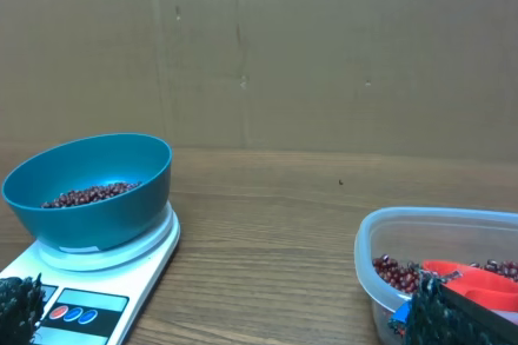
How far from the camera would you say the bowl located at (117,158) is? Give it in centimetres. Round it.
Approx. 46cm
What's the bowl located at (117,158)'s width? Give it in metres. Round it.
Approx. 0.14m
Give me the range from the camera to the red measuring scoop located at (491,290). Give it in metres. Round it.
Approx. 0.27m
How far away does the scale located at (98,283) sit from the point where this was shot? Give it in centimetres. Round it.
Approx. 35cm
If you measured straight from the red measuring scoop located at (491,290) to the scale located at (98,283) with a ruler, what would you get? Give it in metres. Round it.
Approx. 0.31m
